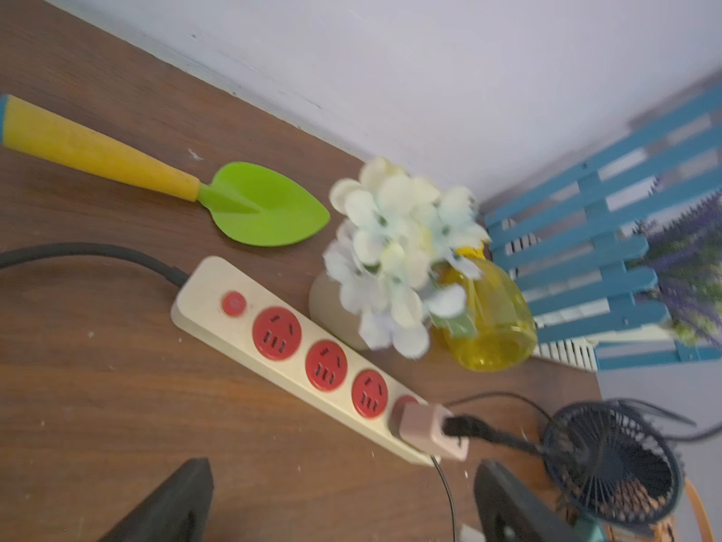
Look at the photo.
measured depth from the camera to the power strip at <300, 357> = 22.9 centimeters
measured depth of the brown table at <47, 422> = 15.2 centimeters
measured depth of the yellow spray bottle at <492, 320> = 31.6 centimeters
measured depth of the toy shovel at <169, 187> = 22.1 centimeters
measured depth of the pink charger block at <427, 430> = 23.5 centimeters
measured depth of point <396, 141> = 41.1 centimeters
